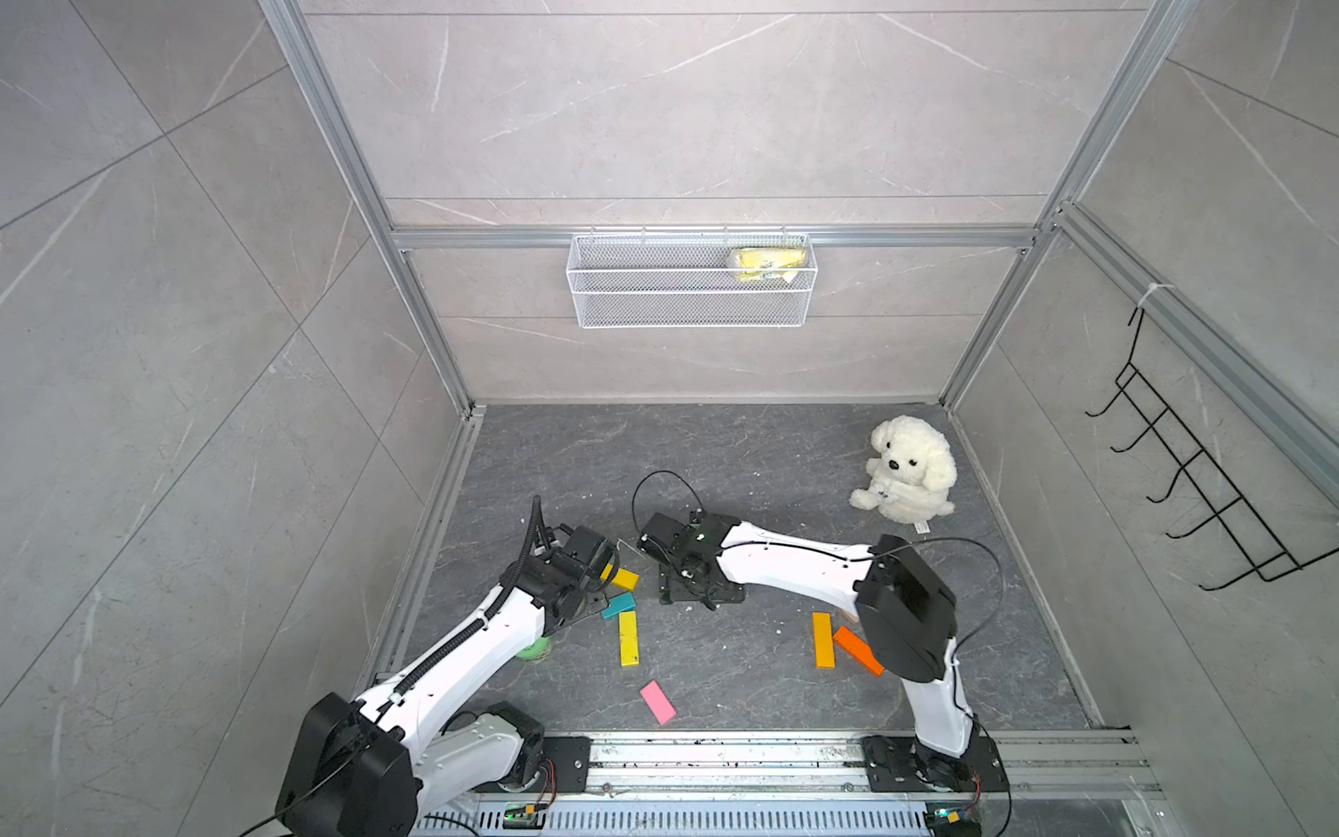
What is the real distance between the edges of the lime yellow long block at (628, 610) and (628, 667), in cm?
9.3
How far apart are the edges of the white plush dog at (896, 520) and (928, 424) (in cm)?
20.8
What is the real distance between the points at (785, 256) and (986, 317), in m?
0.53
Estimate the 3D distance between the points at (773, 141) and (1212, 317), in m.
0.65
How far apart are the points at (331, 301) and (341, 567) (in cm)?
42.5
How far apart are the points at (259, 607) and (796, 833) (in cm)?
79.3
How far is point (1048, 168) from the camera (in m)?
0.86
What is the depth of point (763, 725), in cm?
78.8
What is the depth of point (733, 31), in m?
0.71
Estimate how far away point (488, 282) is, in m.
1.03
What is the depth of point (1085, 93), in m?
0.78
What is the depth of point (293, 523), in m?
0.74
